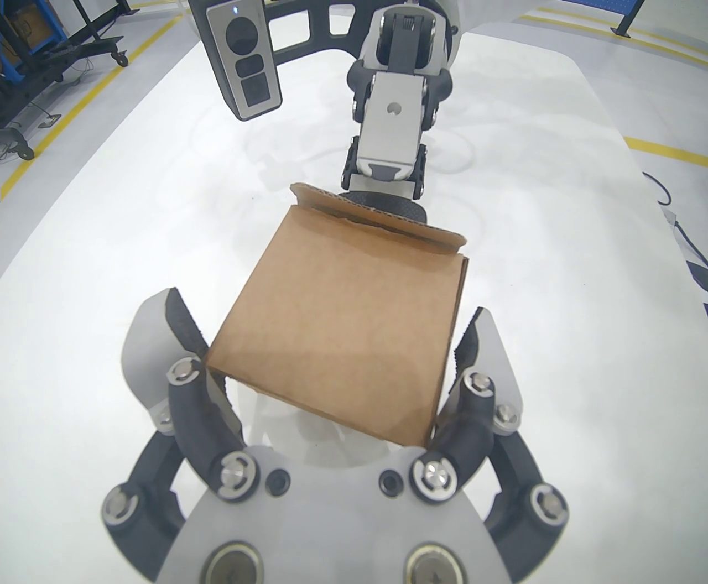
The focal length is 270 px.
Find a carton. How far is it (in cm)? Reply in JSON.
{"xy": [355, 287], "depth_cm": 10.5}
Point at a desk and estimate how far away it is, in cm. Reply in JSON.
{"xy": [552, 276], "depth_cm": 20.4}
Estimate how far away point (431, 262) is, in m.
0.111
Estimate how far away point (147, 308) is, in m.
0.089
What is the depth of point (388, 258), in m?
0.112
